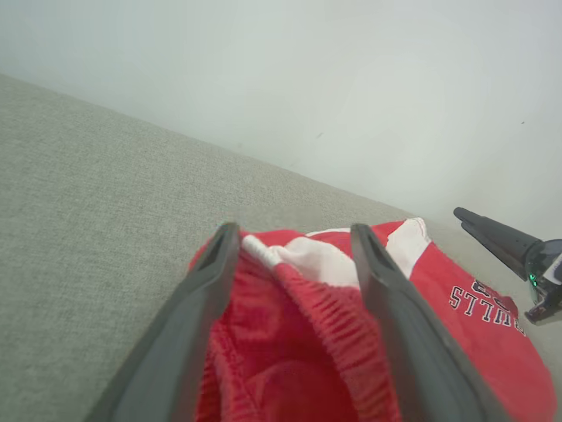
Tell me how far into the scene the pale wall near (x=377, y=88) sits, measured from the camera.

48.4 cm

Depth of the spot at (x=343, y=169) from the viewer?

56.6 cm

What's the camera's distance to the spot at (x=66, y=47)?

38.5 cm

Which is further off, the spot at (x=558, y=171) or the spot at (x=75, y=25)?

the spot at (x=558, y=171)

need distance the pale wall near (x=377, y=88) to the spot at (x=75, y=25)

44.6 cm

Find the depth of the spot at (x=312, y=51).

43.5 cm

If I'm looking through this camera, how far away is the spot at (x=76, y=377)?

10.3 cm

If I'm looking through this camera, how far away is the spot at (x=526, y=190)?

68.3 cm

